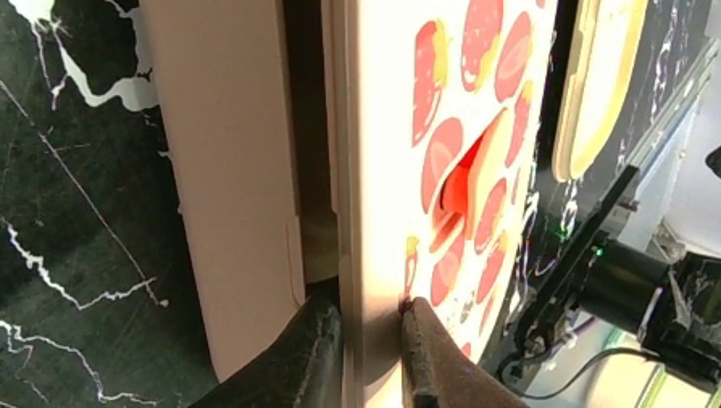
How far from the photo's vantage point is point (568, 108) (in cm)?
35.3

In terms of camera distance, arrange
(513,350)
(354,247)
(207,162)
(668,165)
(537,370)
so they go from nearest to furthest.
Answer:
(354,247) → (207,162) → (513,350) → (537,370) → (668,165)

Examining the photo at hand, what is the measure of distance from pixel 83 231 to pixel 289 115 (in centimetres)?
6.2

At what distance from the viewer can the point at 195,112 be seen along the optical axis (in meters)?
0.134

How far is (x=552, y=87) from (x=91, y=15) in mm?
264

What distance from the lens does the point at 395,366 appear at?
14.7 centimetres

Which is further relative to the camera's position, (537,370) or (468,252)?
(537,370)

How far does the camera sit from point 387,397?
15.1cm

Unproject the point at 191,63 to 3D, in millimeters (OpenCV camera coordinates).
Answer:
(-31, -25, 128)

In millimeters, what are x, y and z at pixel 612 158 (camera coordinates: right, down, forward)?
(187, -33, 514)

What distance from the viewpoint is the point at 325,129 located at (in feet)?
0.384

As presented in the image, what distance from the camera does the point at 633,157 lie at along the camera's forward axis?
0.577m

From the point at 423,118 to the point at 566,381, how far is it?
598 mm

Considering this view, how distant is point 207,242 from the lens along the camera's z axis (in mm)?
156

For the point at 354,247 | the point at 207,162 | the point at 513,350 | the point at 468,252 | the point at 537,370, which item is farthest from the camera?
the point at 537,370

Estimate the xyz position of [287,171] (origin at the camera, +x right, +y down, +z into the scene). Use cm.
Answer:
(-1.3, -0.6, 12.3)

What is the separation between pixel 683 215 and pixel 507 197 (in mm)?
717

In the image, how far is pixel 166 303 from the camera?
18.1cm

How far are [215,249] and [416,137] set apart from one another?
0.057 m

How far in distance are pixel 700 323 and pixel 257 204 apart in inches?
16.66

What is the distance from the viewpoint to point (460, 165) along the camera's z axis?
0.484 ft

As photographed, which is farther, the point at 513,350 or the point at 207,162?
the point at 513,350

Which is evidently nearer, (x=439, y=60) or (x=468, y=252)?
(x=439, y=60)
